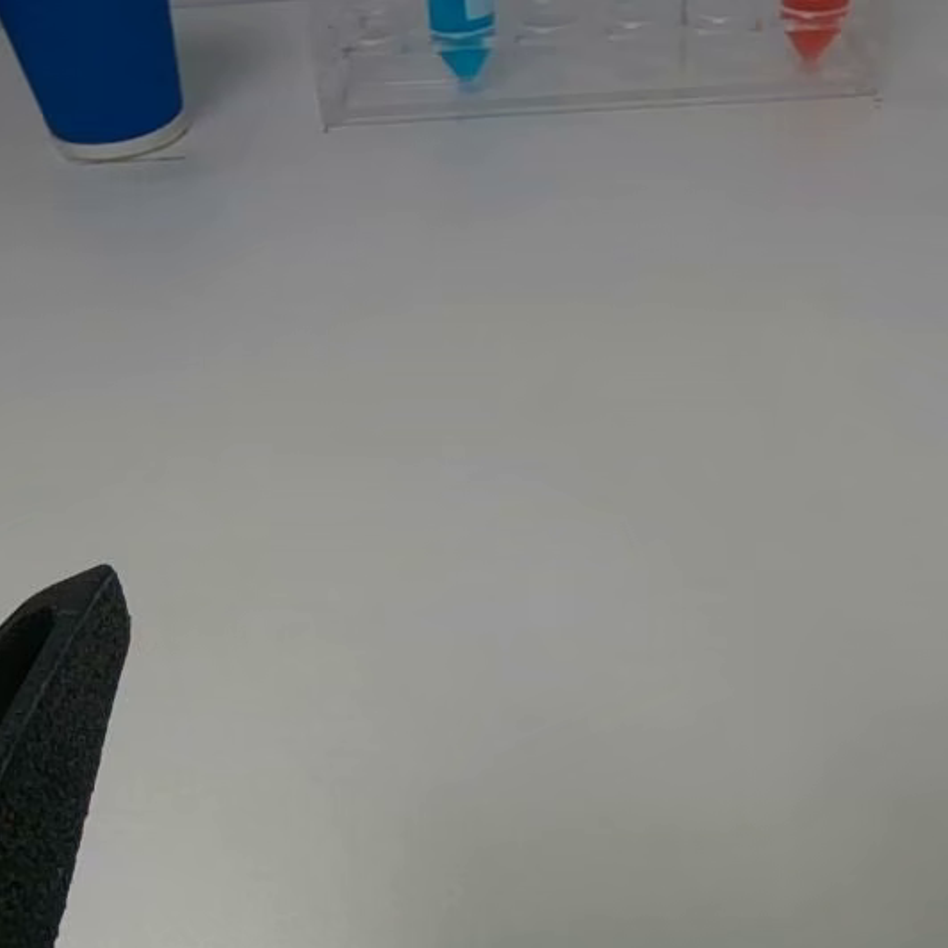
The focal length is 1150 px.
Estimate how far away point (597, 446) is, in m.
0.332
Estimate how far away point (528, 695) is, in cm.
26.8
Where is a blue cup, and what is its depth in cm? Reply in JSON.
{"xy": [82, 77], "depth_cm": 46.9}
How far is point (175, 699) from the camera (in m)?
0.276
